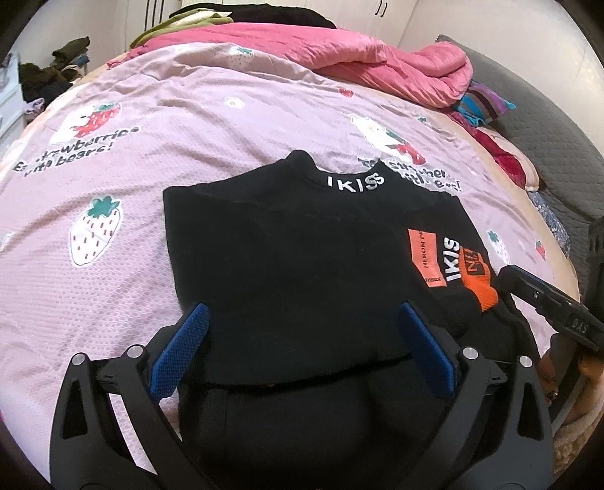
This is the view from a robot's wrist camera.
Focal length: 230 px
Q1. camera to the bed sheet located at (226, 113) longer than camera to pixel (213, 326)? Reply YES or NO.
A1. YES.

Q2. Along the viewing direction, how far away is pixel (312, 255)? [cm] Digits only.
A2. 18.9

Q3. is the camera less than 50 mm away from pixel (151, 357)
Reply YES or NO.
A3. NO.

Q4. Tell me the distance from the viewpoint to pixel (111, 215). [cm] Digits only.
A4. 16.1

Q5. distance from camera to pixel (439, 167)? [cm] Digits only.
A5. 40.6

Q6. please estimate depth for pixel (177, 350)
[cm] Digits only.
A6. 7.7

